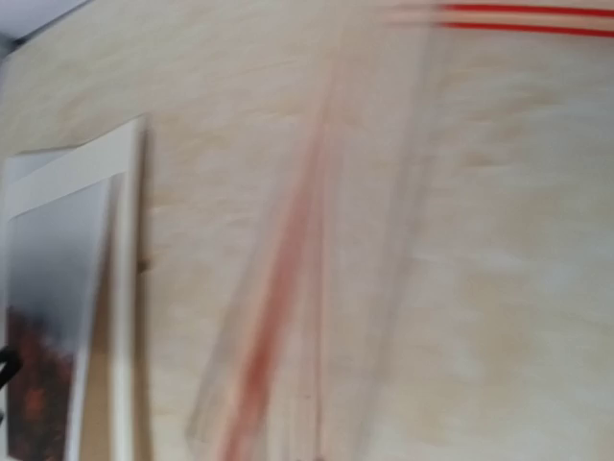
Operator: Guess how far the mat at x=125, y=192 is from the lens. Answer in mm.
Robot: approx. 445 millimeters
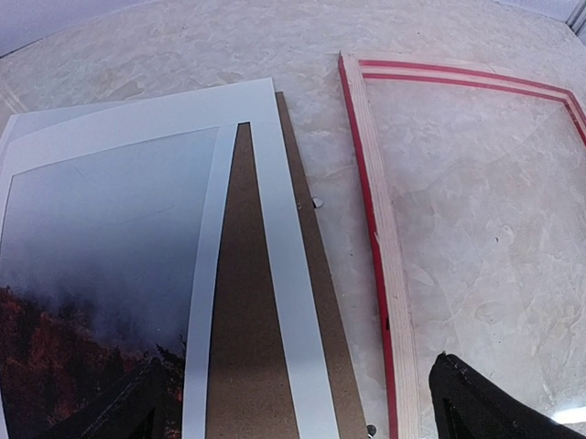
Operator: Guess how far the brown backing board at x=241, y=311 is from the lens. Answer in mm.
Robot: approx. 208 millimeters
